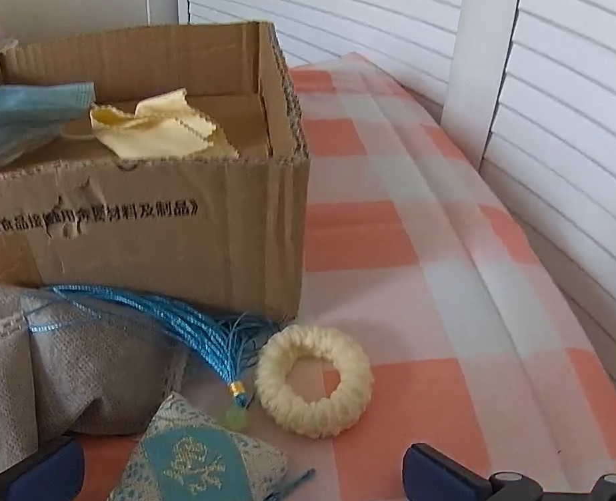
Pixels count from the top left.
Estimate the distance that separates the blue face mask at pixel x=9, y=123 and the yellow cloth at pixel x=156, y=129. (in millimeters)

88 mm

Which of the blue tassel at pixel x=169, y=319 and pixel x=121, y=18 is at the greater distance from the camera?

pixel x=121, y=18

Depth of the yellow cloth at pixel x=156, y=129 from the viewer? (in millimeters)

272 mm

